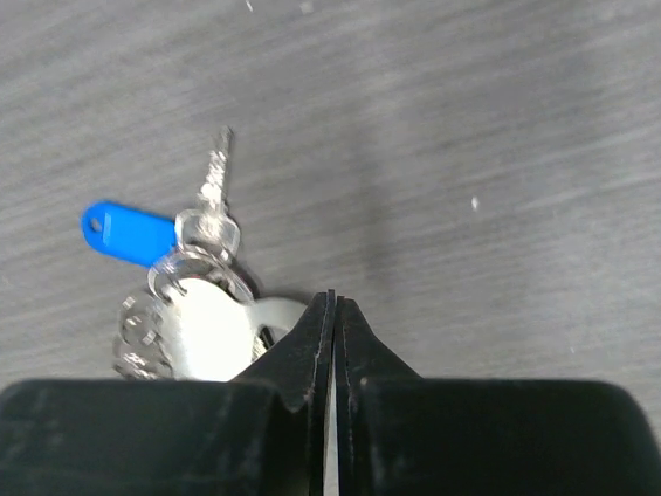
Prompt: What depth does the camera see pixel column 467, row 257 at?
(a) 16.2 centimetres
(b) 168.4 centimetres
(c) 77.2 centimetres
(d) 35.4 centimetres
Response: a

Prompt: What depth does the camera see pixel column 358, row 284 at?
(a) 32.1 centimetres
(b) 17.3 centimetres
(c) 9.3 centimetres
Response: b

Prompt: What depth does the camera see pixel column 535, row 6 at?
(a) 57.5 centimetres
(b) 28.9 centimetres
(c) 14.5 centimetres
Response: c

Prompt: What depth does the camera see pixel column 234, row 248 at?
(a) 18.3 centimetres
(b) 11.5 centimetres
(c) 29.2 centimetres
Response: a

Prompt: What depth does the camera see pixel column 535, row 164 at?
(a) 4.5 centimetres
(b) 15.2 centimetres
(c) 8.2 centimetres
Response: b

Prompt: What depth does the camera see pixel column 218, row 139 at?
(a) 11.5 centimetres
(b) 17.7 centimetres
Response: b

